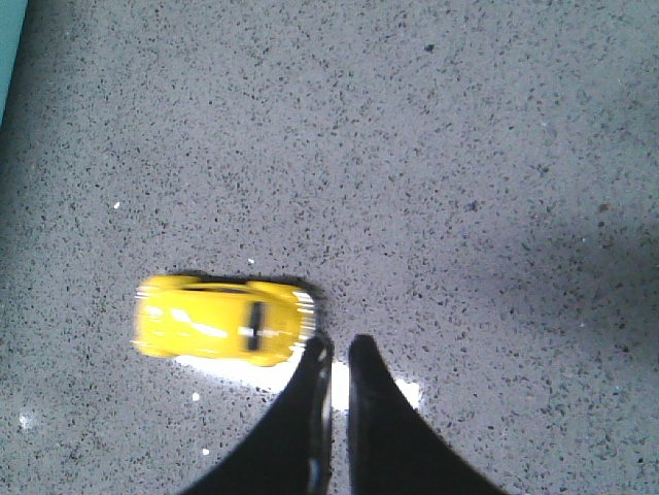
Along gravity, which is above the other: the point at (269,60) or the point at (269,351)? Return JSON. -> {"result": "point at (269,351)"}
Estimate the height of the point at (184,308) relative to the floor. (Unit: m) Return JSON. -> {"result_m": 0.031}
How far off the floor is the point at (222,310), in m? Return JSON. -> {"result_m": 0.032}
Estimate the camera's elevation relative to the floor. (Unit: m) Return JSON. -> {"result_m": 0.271}
